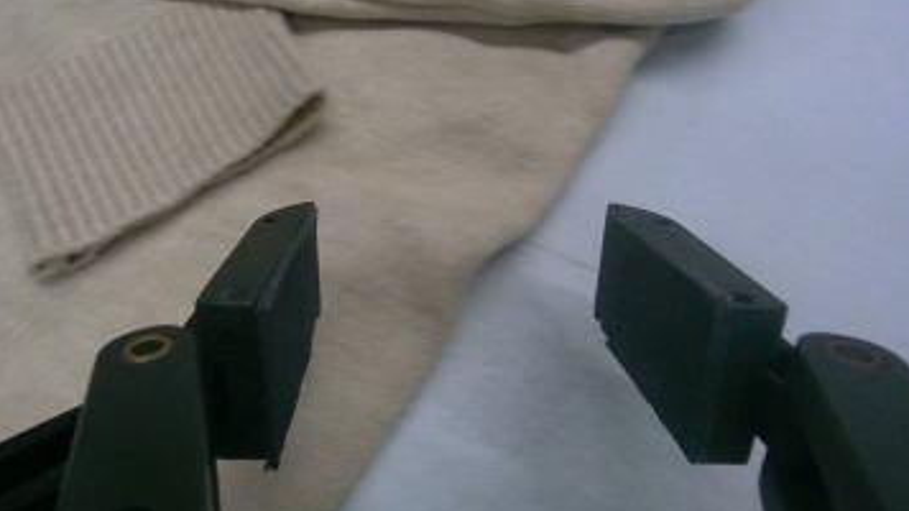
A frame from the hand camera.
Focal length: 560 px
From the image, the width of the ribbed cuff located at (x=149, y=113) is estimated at 0.081 m.
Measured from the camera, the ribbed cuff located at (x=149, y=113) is 0.148 m away.
